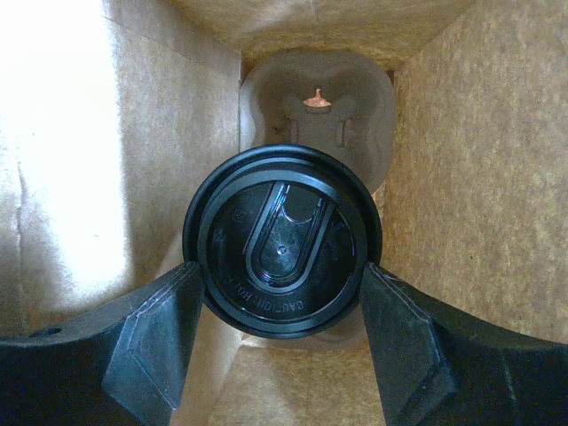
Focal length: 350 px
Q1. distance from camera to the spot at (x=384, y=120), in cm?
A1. Roughly 22.9 cm.

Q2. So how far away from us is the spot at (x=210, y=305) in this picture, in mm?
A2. Its depth is about 145 mm.

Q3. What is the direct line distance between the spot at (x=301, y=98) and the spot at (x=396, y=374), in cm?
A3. 18.6 cm

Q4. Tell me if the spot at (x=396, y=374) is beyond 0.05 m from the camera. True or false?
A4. true

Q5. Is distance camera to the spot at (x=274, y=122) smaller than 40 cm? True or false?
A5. true

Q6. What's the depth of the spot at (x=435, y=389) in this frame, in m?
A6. It's about 0.074 m away.

